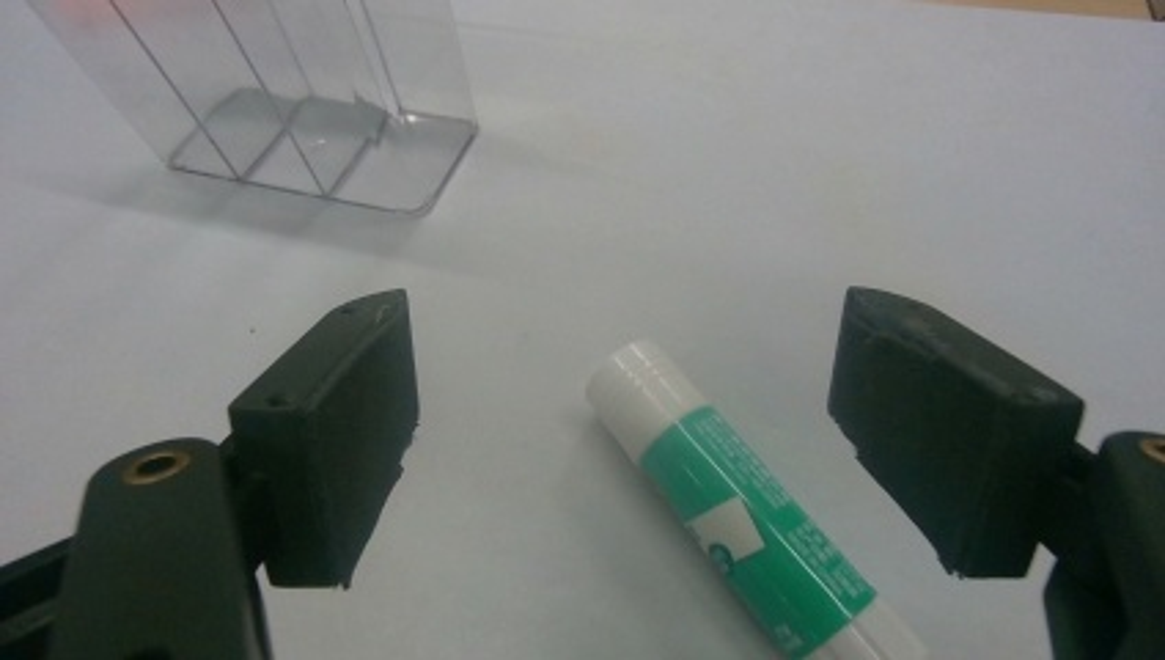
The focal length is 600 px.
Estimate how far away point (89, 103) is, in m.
0.28
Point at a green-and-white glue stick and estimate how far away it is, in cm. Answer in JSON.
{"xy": [822, 614], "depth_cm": 12.5}
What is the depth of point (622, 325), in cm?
19.9
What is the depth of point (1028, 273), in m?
0.20
